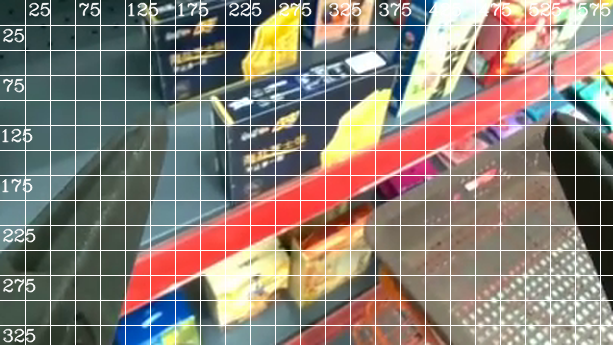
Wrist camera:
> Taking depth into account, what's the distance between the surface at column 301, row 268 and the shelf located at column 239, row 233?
~35.8 cm
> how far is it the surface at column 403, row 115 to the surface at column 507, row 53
They're about 14.9 cm apart.
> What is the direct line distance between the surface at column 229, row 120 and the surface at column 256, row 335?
Roughly 59.3 cm.
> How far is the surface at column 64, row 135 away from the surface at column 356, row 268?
My estimate is 59.7 cm.
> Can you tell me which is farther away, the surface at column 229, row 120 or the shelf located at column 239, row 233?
The shelf located at column 239, row 233 is deeper.
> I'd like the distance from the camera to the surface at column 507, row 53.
56.8 cm, roughly.
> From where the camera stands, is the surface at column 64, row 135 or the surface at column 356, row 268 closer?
The surface at column 64, row 135 is nearer.
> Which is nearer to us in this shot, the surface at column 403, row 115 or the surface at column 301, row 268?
Closer: the surface at column 403, row 115
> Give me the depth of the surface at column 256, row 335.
87.9 cm.
